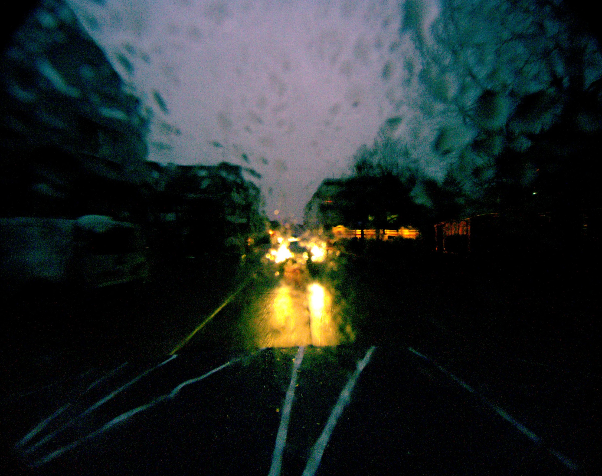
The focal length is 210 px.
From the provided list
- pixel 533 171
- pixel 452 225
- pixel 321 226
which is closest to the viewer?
pixel 533 171

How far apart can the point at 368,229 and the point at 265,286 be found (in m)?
39.3

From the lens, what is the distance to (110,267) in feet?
13.8

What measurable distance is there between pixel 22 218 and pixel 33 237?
4.75 m

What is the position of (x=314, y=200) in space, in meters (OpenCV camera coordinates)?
(2.91, -9.11, 48.80)

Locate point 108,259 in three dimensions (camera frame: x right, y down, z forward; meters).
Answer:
(-3.77, 0.37, 4.13)

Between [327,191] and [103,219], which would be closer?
[103,219]

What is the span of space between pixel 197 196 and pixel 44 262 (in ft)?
55.7

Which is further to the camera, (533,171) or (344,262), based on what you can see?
(344,262)

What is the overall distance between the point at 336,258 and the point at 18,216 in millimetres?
14152

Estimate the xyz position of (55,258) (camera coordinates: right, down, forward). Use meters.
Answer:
(-4.18, 0.31, 3.58)

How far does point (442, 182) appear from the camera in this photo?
19083 millimetres

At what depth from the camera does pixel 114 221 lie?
29.0 feet

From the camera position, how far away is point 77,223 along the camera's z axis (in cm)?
740

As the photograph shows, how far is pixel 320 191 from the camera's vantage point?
43439 millimetres

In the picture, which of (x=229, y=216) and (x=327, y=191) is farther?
(x=327, y=191)

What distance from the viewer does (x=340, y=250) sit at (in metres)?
20.8

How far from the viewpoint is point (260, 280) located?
8.09 metres

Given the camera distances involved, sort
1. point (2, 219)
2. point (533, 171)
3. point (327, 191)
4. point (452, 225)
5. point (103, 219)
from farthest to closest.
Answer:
point (327, 191), point (452, 225), point (103, 219), point (2, 219), point (533, 171)

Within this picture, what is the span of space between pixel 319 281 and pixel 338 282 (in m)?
0.66

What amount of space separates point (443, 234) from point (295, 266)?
10455 millimetres

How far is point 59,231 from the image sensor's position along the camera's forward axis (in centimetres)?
368

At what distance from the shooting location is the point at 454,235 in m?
11.7
